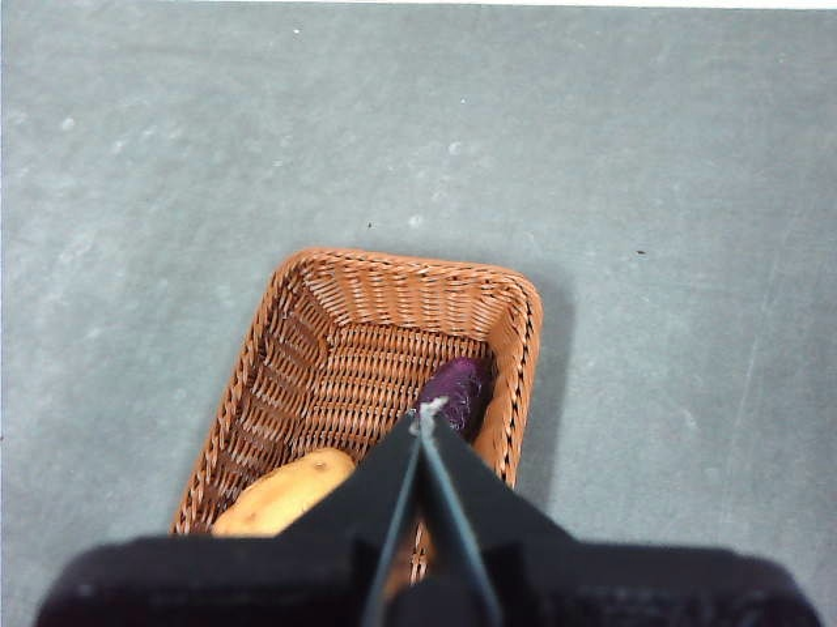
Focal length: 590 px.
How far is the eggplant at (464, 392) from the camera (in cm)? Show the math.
Actual size ≈ 4.0 cm
Endpoints: (432, 376), (486, 403)
Size in pixels = √((486 - 432)² + (403 - 376)²) = 60 px
Distance from the camera = focal length · actual size / size in pixels = 590 · 4.0 / 60 = 39.3 cm
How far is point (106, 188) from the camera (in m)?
0.576
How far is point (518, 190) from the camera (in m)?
0.506
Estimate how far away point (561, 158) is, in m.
0.514
